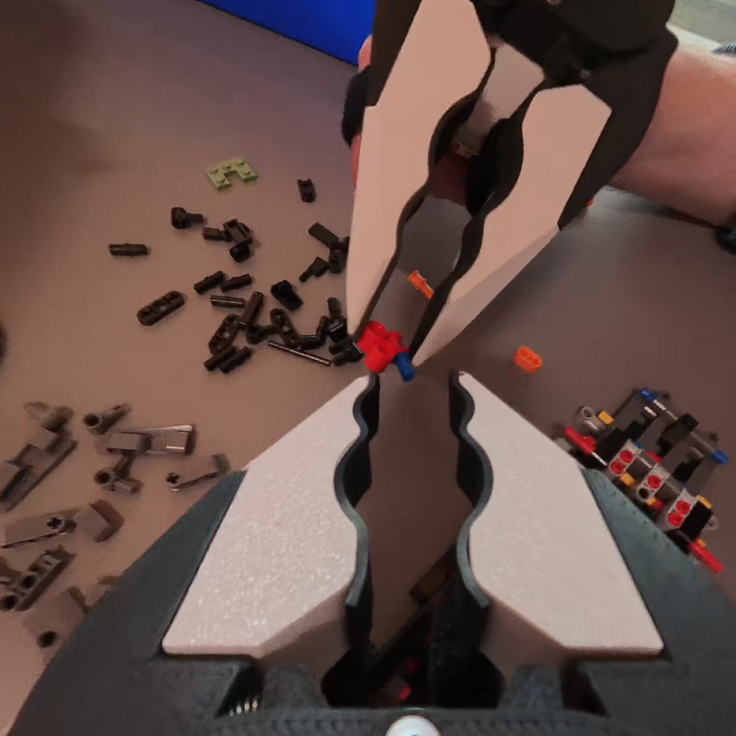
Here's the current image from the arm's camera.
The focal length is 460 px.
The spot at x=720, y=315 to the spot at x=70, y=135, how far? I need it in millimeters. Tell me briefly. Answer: Going straight from the spot at x=720, y=315 to the spot at x=70, y=135 covers 408 millimeters.
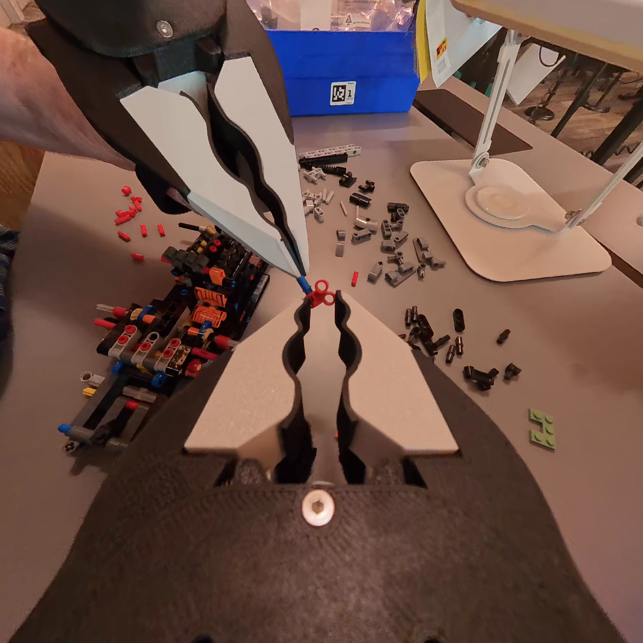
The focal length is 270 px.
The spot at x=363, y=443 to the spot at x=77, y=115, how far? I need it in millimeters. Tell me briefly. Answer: Going straight from the spot at x=363, y=443 to the spot at x=77, y=115 covers 213 millimeters.
